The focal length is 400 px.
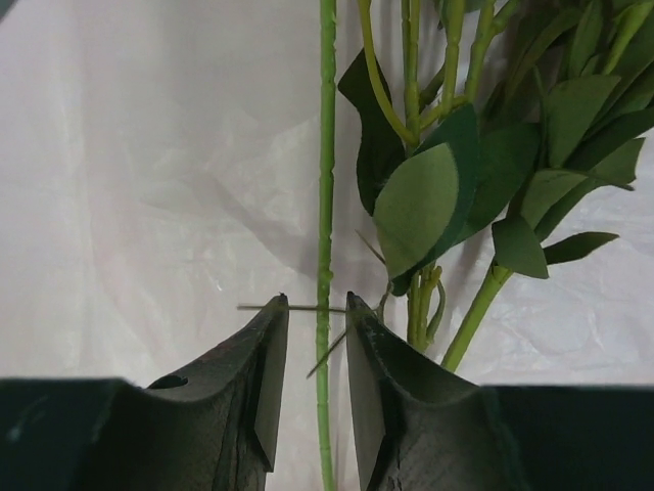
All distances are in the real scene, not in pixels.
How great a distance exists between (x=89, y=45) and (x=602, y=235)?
0.192 m

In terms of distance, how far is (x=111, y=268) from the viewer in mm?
187

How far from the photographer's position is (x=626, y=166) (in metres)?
0.111

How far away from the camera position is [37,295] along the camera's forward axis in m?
0.198

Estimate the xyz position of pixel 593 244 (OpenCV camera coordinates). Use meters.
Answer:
(0.080, -0.001, 0.118)

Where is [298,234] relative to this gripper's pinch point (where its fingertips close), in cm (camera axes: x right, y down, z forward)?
(-0.8, -2.6, 1.7)

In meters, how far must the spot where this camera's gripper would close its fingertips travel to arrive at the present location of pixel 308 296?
0.026

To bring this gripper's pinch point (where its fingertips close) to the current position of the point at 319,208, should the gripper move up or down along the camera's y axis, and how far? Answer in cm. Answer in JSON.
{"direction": "up", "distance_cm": 3.6}

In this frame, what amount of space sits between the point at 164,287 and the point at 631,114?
0.600ft

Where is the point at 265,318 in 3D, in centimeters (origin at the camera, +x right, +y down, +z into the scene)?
(-1.8, 2.0, 11.6)

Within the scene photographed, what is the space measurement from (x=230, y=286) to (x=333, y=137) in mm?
80

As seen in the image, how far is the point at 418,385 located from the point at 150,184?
0.142 m

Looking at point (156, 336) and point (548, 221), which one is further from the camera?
point (156, 336)

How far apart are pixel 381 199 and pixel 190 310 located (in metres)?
0.117

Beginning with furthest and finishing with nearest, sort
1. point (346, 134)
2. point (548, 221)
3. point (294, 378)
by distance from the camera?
point (294, 378) → point (346, 134) → point (548, 221)

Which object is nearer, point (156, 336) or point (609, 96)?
point (609, 96)

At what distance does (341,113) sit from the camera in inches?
5.76

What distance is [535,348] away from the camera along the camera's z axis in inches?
6.57

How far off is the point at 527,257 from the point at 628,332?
0.083 m

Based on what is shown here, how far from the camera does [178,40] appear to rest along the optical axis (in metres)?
0.146

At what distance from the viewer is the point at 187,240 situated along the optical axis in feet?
0.575

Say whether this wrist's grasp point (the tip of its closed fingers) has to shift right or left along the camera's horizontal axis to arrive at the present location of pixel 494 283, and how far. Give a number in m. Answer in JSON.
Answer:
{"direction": "right", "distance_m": 0.062}

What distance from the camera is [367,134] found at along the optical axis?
13.1cm

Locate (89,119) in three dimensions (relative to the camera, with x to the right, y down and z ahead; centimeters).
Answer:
(-9.7, -5.3, 16.2)

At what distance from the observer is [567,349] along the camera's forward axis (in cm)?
16.5

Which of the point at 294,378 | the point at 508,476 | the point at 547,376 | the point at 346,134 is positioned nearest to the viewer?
the point at 508,476

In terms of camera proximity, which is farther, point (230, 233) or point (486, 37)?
point (230, 233)
